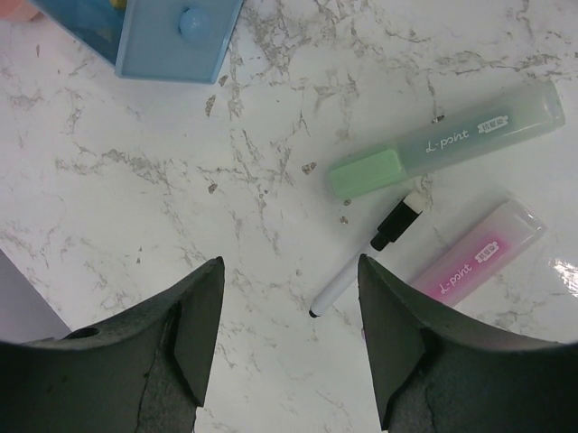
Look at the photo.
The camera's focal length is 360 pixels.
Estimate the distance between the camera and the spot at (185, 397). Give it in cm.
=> Approx. 9.5 centimeters
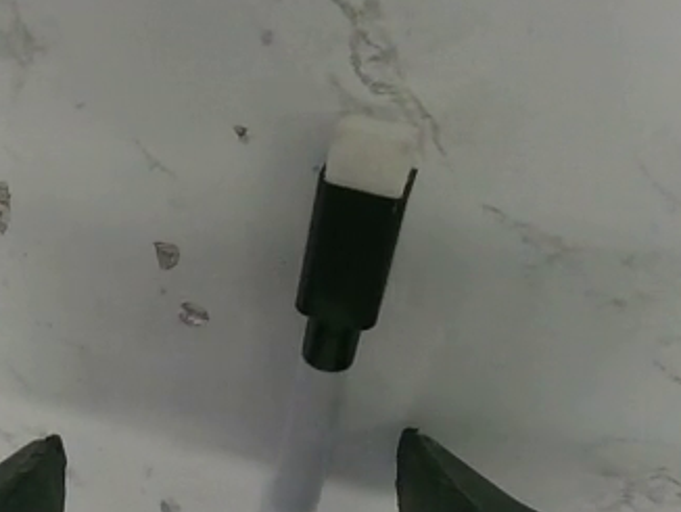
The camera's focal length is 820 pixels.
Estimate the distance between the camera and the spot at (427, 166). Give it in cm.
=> Approx. 12.4 centimeters
